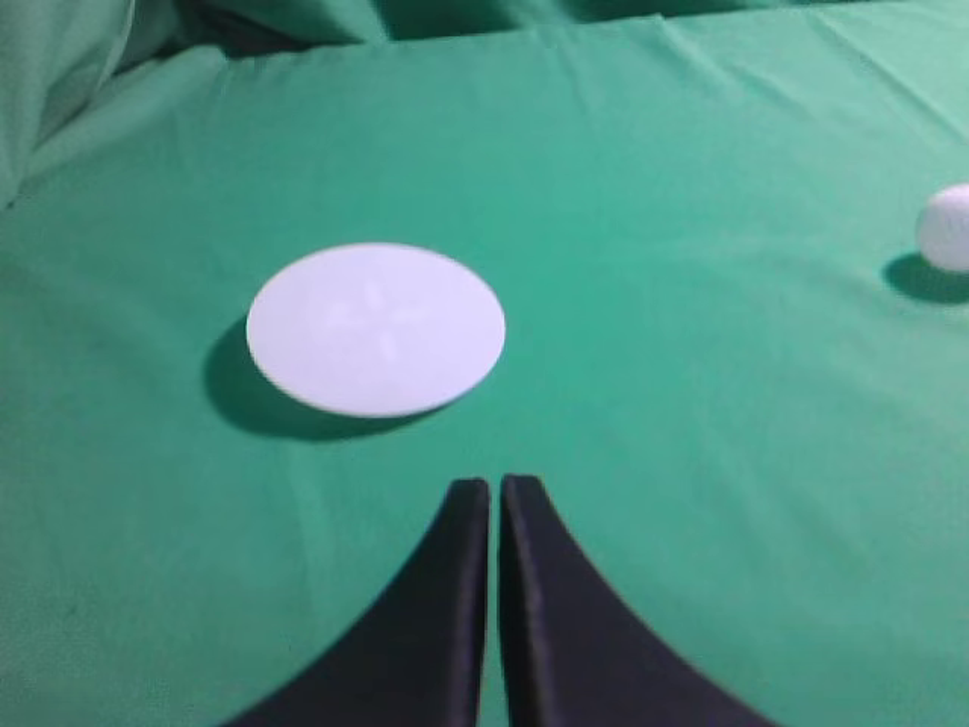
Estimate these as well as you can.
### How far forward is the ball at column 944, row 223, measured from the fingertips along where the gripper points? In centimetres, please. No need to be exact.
around 23 cm

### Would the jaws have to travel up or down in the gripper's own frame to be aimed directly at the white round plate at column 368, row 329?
down

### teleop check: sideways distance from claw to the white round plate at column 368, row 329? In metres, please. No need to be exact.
0.06 m to the left

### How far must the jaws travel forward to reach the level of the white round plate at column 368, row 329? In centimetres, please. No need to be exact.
around 22 cm

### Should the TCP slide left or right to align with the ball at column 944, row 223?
right

